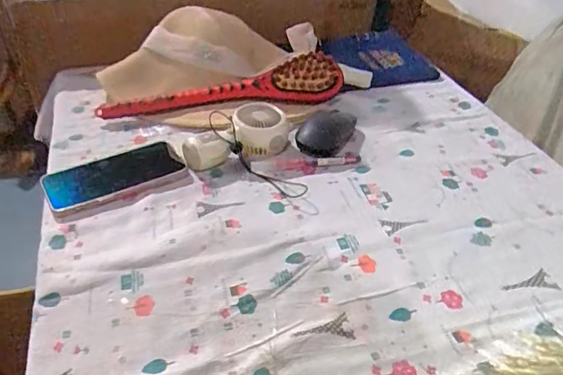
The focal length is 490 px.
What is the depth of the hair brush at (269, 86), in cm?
66.6
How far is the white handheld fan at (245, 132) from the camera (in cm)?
58.3
